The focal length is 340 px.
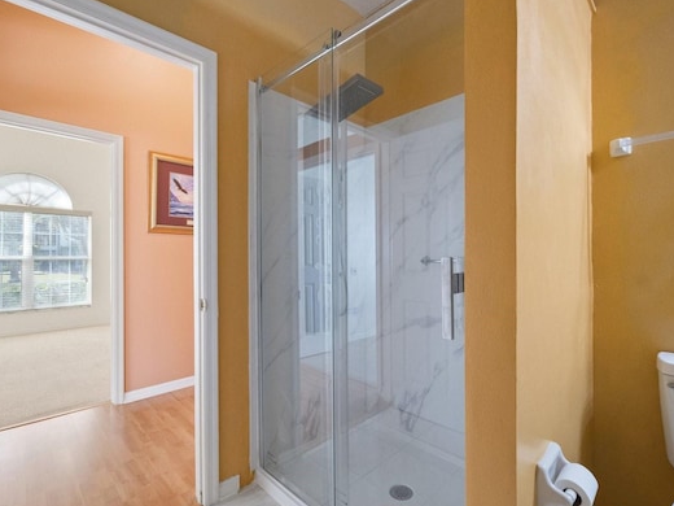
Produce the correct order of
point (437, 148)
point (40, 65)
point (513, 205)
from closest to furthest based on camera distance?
point (513, 205) < point (437, 148) < point (40, 65)

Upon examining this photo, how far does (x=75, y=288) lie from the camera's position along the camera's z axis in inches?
224

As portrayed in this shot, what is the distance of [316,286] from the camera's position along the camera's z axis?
5.75 ft

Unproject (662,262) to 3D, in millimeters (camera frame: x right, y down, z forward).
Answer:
(1250, 38, 1209)

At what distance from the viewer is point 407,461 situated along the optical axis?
1.80m

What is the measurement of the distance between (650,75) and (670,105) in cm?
15

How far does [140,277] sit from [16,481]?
1414 millimetres

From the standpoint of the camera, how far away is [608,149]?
4.39 feet

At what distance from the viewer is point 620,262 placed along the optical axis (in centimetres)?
132

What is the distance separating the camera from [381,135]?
2053 millimetres

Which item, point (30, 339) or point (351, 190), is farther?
point (30, 339)

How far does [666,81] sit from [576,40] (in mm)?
389

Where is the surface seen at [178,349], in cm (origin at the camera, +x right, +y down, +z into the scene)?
(-137, 85, 304)

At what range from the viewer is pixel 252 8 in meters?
1.77

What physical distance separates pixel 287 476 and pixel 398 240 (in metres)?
1.38

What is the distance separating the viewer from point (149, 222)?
292 centimetres

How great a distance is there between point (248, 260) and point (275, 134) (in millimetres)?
672

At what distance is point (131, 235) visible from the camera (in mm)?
2814

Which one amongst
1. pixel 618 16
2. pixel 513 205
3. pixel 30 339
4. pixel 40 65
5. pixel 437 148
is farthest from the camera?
pixel 30 339

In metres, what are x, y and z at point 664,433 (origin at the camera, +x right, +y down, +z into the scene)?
(1.20, 0.66, 1.16)

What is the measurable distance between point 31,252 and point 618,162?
6.97 metres

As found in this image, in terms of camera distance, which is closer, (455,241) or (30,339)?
(455,241)

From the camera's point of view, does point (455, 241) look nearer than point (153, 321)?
Yes
